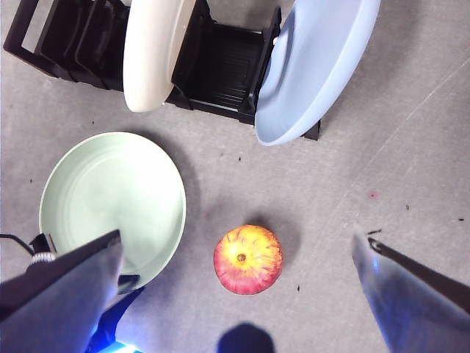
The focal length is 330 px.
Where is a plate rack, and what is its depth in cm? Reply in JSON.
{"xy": [221, 70], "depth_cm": 42.3}
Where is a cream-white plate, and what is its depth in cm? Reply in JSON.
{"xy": [155, 51], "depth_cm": 27.7}
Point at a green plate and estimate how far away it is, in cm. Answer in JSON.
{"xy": [111, 199], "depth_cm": 43.3}
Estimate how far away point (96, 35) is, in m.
0.418
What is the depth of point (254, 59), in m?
0.416
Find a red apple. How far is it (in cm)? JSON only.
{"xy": [249, 259], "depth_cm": 32.8}
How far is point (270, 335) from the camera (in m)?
0.371
